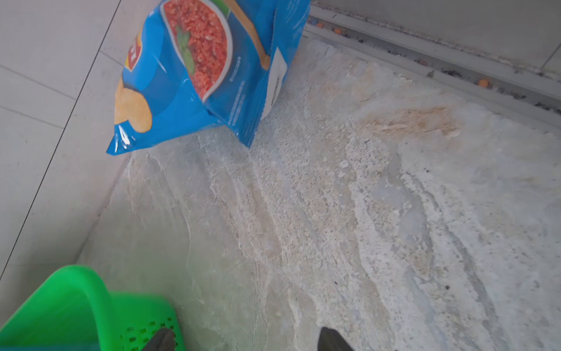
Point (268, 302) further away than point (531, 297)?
yes
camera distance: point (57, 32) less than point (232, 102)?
no
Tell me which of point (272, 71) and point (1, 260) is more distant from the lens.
point (1, 260)
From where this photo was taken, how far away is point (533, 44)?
18.0 centimeters
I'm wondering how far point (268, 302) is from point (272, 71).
17.1 centimeters
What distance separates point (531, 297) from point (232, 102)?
19.6 centimeters
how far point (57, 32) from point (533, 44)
38.6 centimeters
